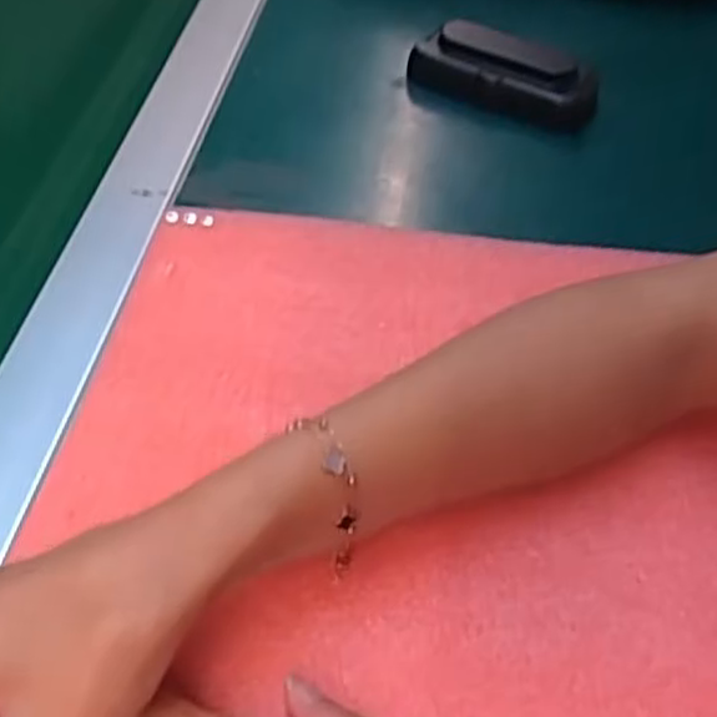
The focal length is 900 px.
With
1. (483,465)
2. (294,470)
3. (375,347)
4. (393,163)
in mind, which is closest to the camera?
(294,470)

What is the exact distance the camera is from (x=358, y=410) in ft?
0.921

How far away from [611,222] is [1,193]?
69.2cm

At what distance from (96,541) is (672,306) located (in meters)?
0.202

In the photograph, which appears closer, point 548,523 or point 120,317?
point 548,523

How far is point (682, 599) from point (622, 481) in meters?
0.049

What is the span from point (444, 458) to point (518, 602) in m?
0.059

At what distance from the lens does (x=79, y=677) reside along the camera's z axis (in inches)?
9.27

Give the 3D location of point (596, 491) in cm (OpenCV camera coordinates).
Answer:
(8.8, 4.9, 33.3)

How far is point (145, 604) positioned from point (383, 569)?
0.098 metres

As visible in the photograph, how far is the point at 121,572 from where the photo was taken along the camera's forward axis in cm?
24.2

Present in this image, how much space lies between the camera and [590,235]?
20.99 inches

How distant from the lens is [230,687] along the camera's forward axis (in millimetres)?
287

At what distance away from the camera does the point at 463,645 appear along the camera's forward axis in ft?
0.973

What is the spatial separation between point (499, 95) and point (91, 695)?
1.238ft

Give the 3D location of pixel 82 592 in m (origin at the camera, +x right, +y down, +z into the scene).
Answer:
(-0.072, 0.061, 0.239)

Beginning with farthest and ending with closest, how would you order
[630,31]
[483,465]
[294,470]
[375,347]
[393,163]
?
[630,31] → [393,163] → [375,347] → [483,465] → [294,470]

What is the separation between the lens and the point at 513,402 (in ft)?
0.972

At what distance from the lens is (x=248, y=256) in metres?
0.407

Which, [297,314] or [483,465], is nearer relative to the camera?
[483,465]

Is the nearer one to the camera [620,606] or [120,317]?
[620,606]

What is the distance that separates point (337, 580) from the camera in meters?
0.311

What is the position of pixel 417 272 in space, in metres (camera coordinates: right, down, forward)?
(0.026, -0.039, 0.403)
